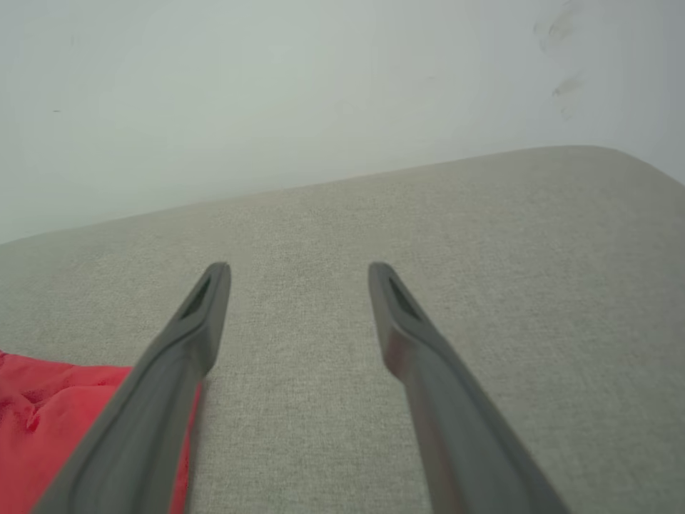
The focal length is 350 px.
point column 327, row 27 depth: 50.7 cm
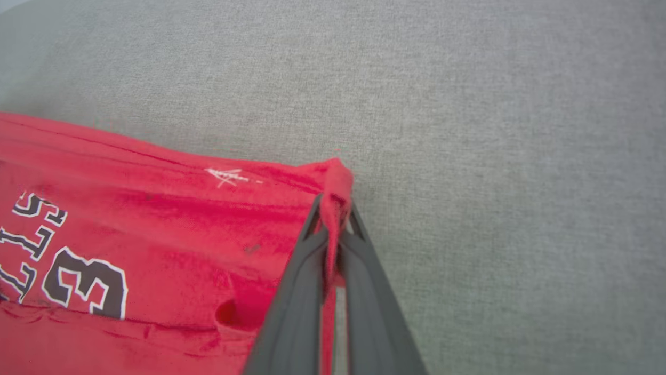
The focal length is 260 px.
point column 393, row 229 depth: 14.7 cm
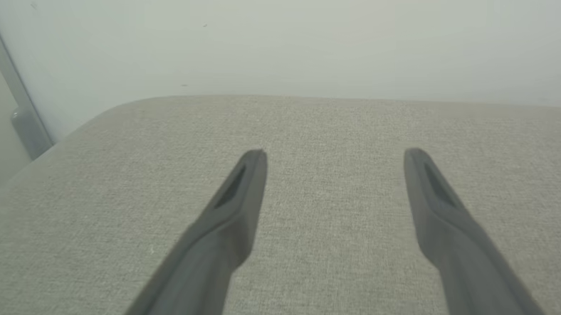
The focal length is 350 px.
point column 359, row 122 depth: 37.9 cm
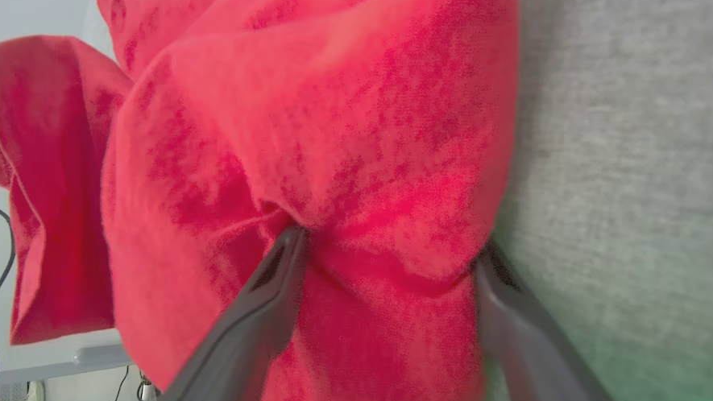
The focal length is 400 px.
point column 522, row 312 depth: 7.0 cm
